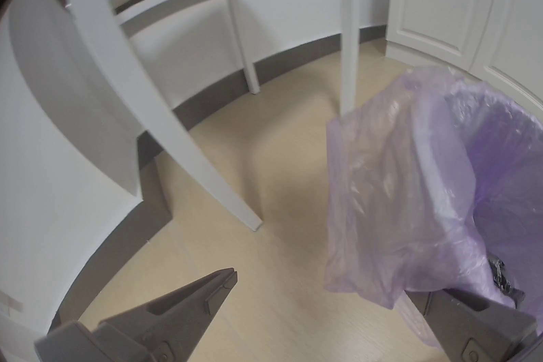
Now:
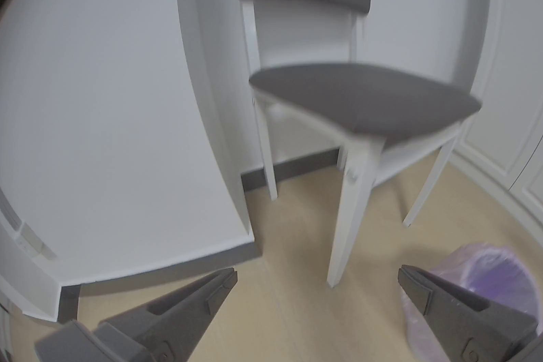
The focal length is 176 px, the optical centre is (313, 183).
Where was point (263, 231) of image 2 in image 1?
[171, 189]
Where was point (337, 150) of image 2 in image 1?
[242, 71]
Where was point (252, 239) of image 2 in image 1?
[140, 200]
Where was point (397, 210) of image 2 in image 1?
[331, 112]
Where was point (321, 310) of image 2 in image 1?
[247, 264]
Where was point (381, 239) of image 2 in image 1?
[313, 151]
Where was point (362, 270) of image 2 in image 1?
[293, 196]
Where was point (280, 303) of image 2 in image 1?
[198, 269]
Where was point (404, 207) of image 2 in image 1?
[339, 109]
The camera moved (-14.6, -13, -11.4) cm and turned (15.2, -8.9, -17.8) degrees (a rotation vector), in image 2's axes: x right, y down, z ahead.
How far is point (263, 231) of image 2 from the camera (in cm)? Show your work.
In image 1: (171, 189)
Lens distortion: too large to triangulate
Estimated depth: about 54.1 cm
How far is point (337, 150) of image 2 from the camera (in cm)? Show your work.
In image 1: (242, 71)
Lens distortion: too large to triangulate
Estimated depth: about 75.2 cm
